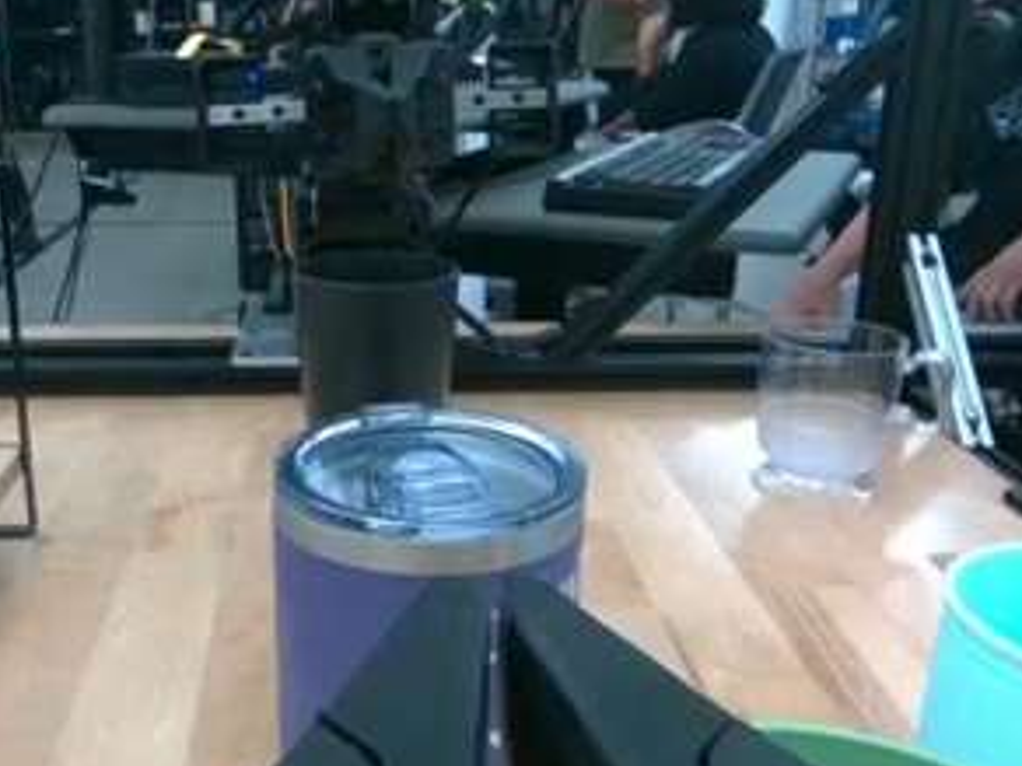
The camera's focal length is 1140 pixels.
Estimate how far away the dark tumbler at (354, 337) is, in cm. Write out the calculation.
Physical size ≈ 6.8 cm
Edge pixels: (299, 337), (453, 337)
Apparent size = 453 - 299 = 154 px
Distance = focal length × physical size / apparent size = 1140 × 6.8 / 154 = 50.3 cm
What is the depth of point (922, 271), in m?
0.724
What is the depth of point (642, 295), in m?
0.741
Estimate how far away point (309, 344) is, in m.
0.509
